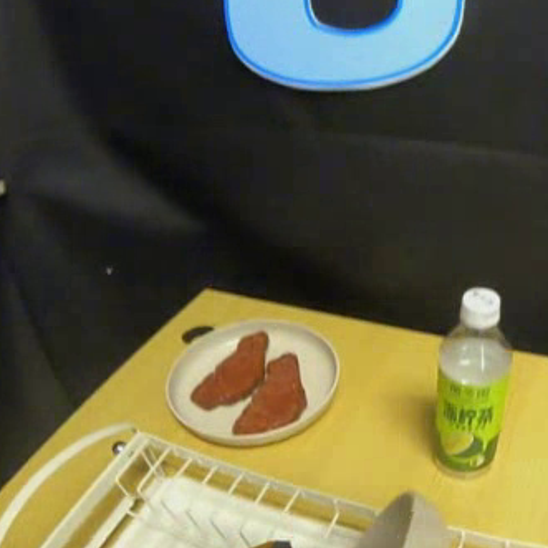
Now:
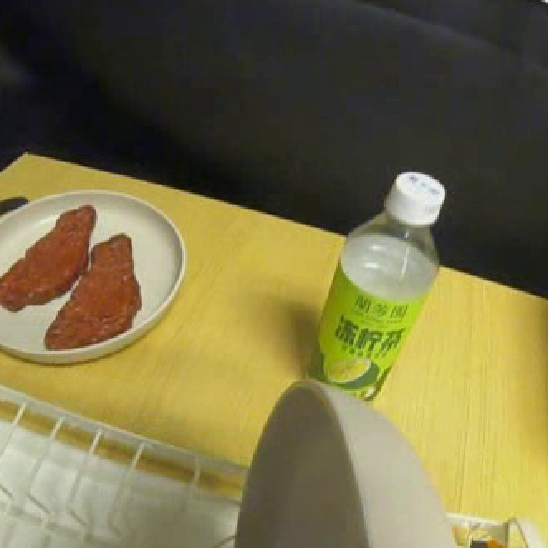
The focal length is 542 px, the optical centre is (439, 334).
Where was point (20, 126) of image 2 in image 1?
[200, 269]
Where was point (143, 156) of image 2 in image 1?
[300, 289]
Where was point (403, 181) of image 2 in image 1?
[468, 295]
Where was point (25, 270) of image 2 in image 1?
[215, 381]
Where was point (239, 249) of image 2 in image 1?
[383, 359]
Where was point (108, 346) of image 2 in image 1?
[280, 433]
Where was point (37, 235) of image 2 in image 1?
[223, 355]
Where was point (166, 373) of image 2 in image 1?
[324, 453]
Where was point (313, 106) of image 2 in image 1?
[430, 235]
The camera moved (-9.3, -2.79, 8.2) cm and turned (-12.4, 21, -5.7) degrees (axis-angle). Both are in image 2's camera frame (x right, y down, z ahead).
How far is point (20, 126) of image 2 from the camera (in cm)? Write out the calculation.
Match in image 1: (200, 269)
Lens distortion: too large to triangulate
Depth by eye ~ 46.7 cm
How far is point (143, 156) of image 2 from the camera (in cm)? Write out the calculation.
Match in image 1: (300, 289)
Lens distortion: too large to triangulate
Depth by eye ~ 52.0 cm
